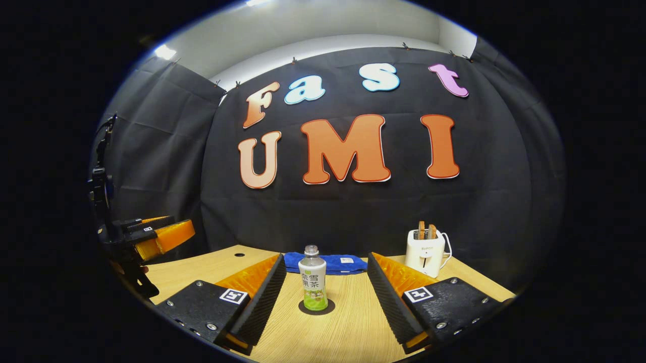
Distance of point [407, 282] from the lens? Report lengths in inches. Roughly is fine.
Roughly 3 inches.
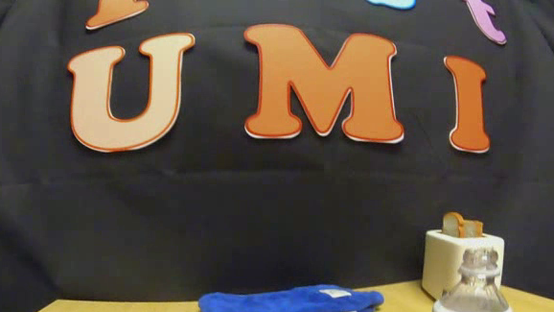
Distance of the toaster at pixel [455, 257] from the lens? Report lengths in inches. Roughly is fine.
Roughly 18 inches.
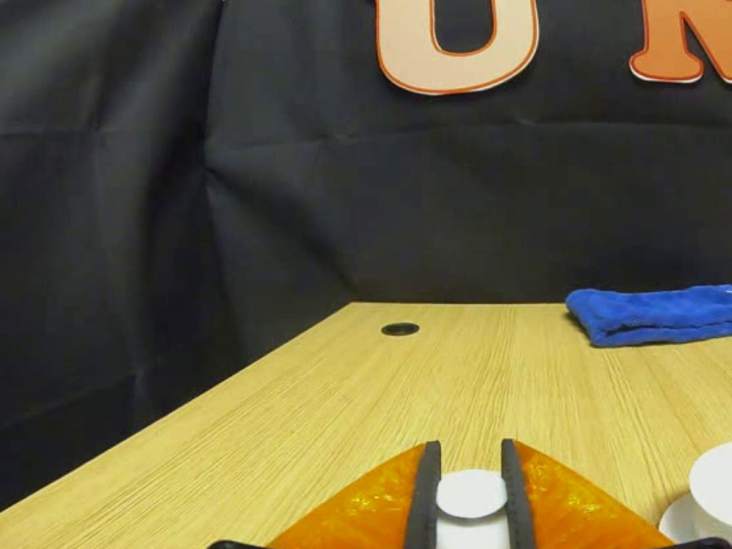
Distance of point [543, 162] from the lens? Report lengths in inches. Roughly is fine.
Roughly 22 inches.
